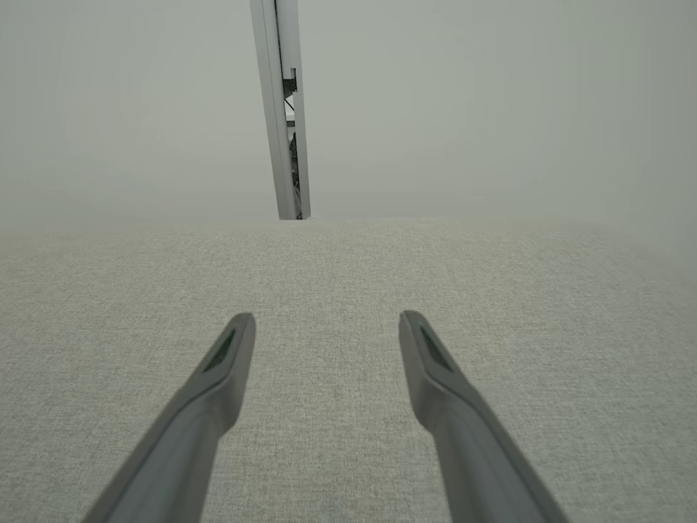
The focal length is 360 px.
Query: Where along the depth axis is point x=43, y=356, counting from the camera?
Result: 213 mm
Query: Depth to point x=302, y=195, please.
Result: 727 mm
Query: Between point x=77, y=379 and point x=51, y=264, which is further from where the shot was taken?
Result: point x=51, y=264
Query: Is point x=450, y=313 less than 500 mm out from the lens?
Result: yep
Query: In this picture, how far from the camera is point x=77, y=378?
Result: 200 mm
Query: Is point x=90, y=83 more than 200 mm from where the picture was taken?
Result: yep
